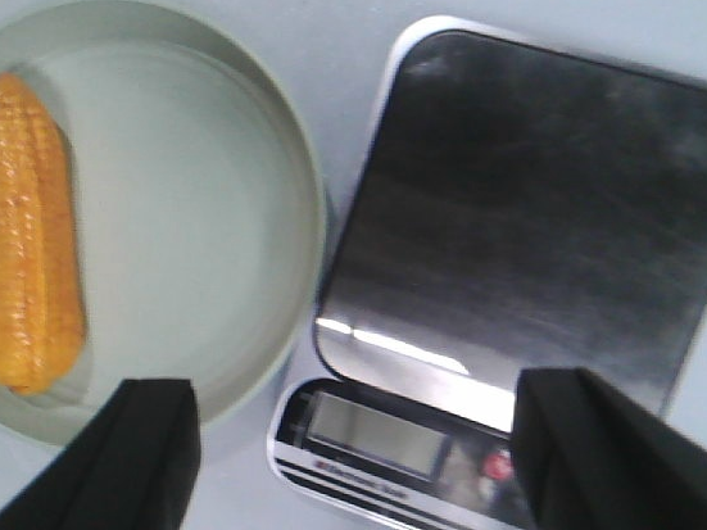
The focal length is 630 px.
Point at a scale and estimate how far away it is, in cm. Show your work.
Location: (551, 202)
Edges: (341, 240), (687, 351)
Size in the image = √((687 - 341)² + (351 - 240)²) = 363 px
Actual size ≈ 13.3 cm
Distance from the camera = focal length × actual size / size in the image = 630 × 13.3 / 363 = 23.1 cm
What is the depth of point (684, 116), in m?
0.227
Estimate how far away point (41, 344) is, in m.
0.266
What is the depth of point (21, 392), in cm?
27.3
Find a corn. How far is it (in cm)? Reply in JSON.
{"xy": [23, 302], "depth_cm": 26.2}
